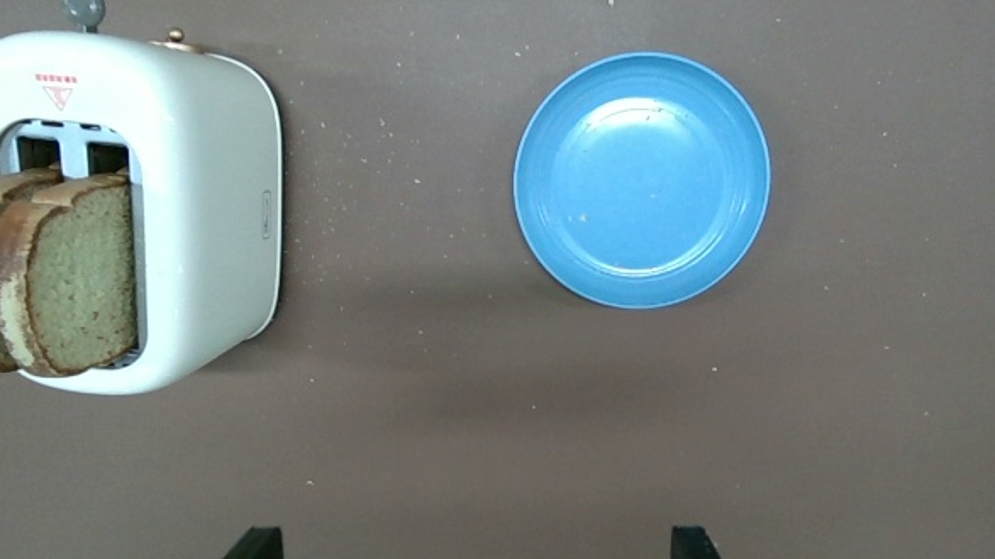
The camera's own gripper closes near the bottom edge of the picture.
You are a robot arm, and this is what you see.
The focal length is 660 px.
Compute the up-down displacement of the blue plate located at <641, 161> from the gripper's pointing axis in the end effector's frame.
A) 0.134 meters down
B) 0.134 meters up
B) 0.134 meters up

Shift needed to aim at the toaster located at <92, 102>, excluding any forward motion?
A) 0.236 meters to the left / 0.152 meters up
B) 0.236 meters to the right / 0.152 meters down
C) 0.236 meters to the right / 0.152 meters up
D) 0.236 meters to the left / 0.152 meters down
A) 0.236 meters to the left / 0.152 meters up

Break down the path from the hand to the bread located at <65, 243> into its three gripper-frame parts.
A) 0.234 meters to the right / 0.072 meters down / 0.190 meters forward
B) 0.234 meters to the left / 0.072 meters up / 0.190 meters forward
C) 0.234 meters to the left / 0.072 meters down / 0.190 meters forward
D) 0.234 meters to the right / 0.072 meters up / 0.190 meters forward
B) 0.234 meters to the left / 0.072 meters up / 0.190 meters forward

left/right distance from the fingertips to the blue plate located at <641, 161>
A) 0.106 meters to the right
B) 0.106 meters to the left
A) 0.106 meters to the right

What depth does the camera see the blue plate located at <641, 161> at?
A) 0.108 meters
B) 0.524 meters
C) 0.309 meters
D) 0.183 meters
B) 0.524 meters

